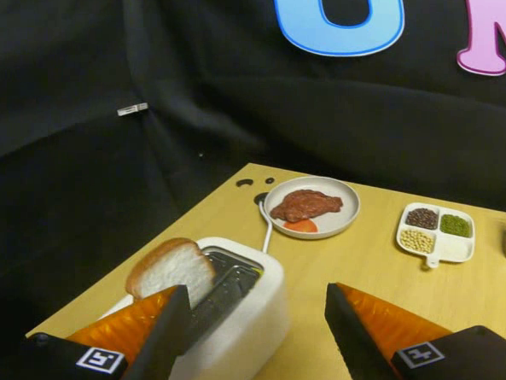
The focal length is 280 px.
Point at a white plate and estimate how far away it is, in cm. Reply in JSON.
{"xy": [334, 220], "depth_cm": 55.1}
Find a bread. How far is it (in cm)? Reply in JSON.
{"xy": [174, 266], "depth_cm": 21.1}
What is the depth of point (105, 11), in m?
0.587
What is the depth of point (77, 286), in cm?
68.3
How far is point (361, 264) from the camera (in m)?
0.444
